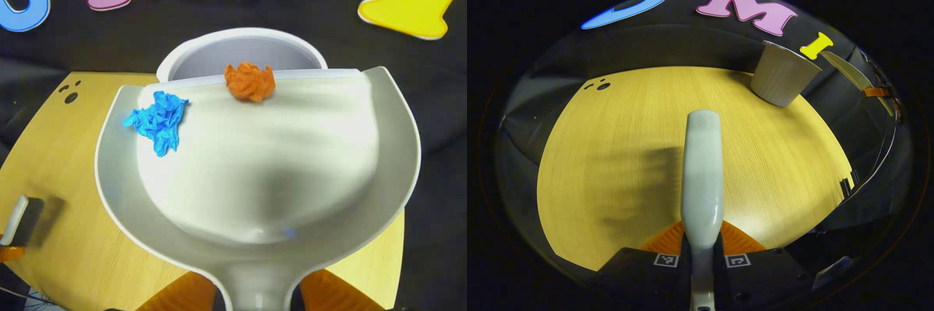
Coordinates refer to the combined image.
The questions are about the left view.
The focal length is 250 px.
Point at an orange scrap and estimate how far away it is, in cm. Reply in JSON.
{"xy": [249, 81], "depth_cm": 16.9}
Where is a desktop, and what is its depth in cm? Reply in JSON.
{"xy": [67, 213], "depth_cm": 43.5}
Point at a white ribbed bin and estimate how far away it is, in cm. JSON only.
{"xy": [201, 51], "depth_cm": 36.6}
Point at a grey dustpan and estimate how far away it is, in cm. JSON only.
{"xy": [271, 174], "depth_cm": 15.6}
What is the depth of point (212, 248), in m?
0.132
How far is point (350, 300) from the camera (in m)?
0.085
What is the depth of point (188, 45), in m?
0.365
